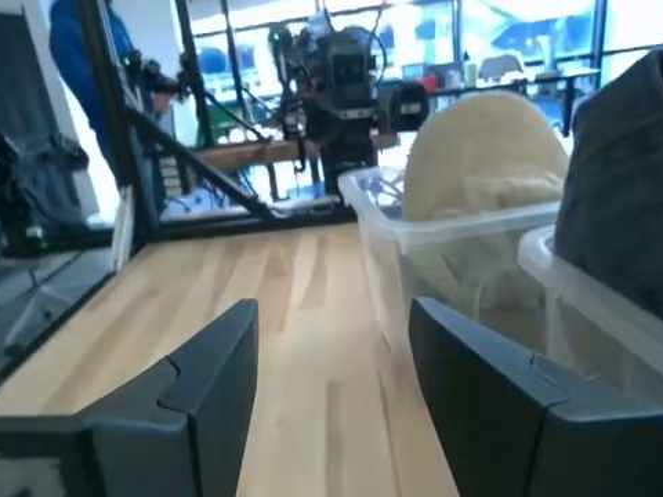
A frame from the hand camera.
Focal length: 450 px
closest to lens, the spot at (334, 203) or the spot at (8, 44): the spot at (334, 203)
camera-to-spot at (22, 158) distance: 687 millimetres
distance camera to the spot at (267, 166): 1911 millimetres
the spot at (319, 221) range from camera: 784 millimetres
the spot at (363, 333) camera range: 451 millimetres
